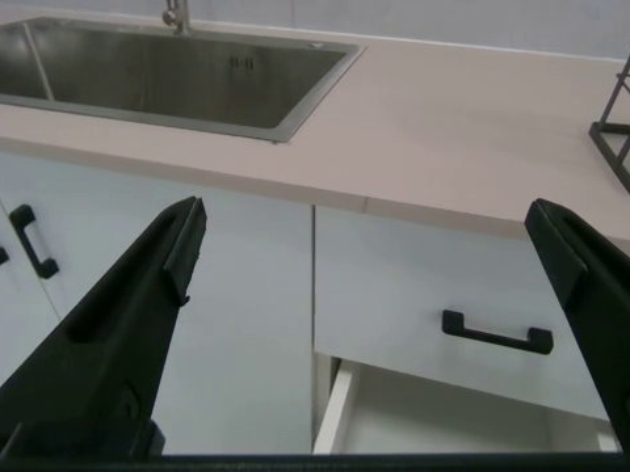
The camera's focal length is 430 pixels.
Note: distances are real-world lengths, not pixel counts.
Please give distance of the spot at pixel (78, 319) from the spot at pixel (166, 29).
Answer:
Close to 88.4cm.
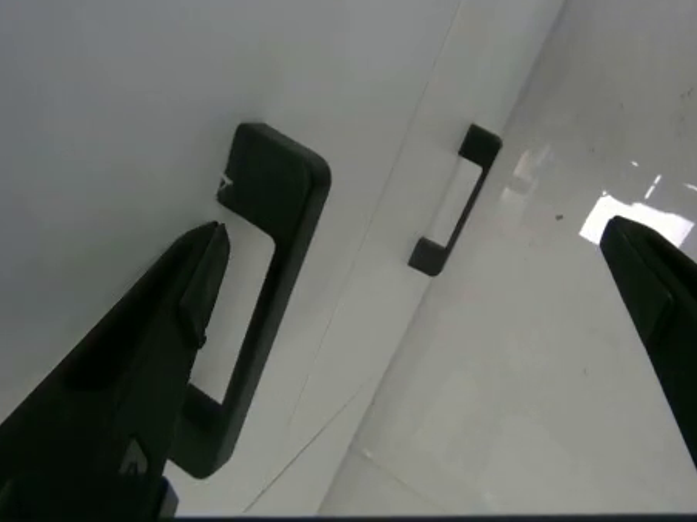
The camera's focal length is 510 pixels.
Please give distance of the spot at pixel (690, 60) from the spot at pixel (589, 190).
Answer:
Close to 13.1cm.
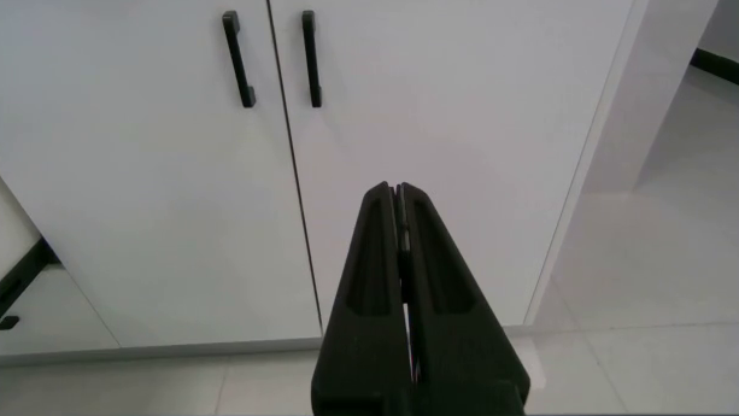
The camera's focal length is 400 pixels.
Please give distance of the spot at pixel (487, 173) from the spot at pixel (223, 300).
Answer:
Close to 51.9cm.
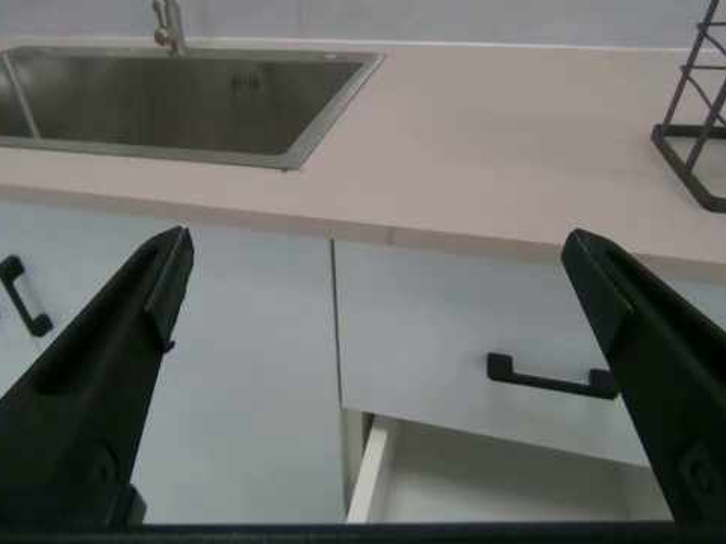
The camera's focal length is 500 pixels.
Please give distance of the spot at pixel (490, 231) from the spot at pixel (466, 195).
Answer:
Close to 5.6cm.
